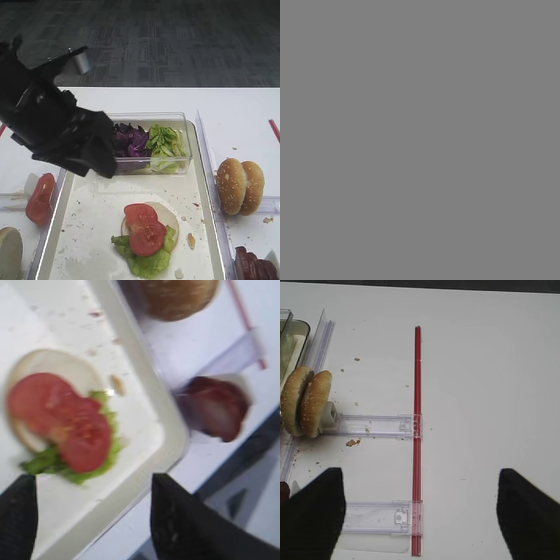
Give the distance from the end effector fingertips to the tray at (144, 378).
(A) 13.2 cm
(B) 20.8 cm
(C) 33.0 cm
B

